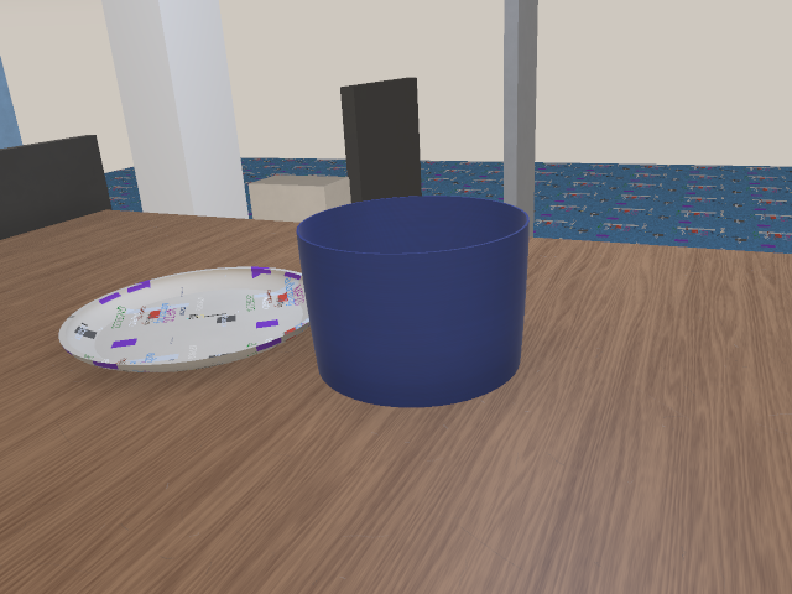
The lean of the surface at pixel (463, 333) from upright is 3 deg.
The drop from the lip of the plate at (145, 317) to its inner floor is 1.5 cm.
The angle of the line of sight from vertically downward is 69 deg.
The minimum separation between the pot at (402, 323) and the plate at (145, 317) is 1.2 cm.
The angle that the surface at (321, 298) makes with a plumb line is 2 deg.
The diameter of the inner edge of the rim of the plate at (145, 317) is 21.1 cm.
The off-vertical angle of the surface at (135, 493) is 90 deg.
